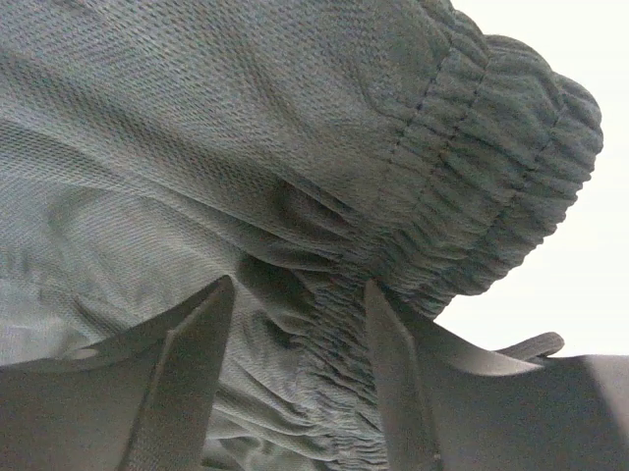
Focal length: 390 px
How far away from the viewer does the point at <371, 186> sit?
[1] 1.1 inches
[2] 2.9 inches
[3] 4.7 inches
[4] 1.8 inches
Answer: [3]
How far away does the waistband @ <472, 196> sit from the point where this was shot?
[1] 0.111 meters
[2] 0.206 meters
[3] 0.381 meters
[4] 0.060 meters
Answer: [1]
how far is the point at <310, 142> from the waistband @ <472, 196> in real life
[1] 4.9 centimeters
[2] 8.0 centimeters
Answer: [1]
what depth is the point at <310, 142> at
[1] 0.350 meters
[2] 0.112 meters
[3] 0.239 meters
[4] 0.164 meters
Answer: [2]
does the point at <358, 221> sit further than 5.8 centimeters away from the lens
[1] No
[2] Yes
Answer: [2]
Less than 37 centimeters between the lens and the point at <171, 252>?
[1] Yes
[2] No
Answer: [1]
